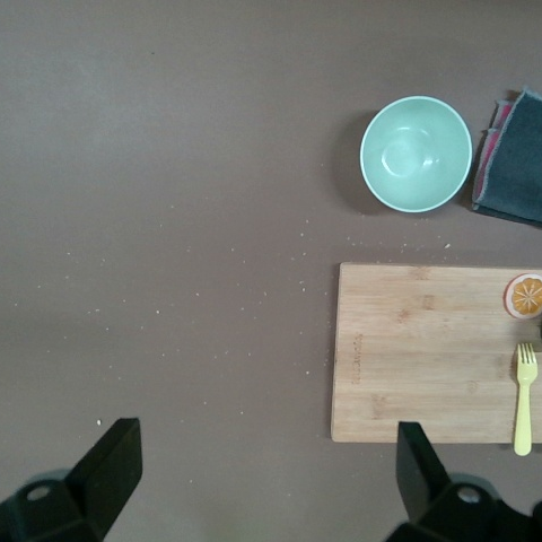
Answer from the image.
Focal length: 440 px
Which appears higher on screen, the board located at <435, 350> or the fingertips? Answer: the board located at <435, 350>
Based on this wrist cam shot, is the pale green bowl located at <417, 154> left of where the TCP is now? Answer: no
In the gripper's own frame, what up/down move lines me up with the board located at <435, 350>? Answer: 3.2in down
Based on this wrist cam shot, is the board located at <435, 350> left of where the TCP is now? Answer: no
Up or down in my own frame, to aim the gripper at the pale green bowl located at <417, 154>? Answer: up
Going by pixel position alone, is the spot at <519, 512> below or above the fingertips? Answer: below
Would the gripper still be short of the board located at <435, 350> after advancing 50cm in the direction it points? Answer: no
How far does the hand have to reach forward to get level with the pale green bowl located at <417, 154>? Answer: 13.9in
